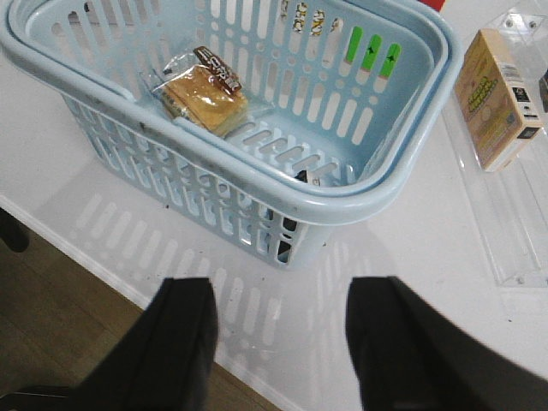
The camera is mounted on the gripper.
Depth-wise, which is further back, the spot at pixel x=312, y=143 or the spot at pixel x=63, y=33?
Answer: The spot at pixel x=312, y=143
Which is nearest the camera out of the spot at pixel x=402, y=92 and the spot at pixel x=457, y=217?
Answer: The spot at pixel x=402, y=92
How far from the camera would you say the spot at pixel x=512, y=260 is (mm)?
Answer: Approximately 444 millimetres
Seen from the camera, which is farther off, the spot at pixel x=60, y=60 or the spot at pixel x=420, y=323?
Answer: The spot at pixel x=60, y=60
